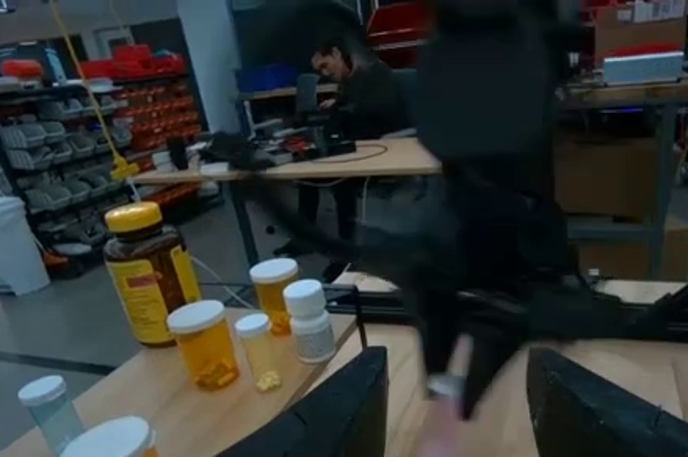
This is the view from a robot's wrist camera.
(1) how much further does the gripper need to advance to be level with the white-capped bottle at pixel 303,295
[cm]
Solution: About 30.8 cm
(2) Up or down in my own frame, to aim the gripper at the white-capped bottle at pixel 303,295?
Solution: Down
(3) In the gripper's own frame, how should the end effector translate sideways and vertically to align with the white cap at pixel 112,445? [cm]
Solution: 17.9 cm left and 12.0 cm down
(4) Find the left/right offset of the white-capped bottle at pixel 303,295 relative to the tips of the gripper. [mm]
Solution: 111 mm left
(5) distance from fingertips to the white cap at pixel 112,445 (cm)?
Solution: About 25.2 cm
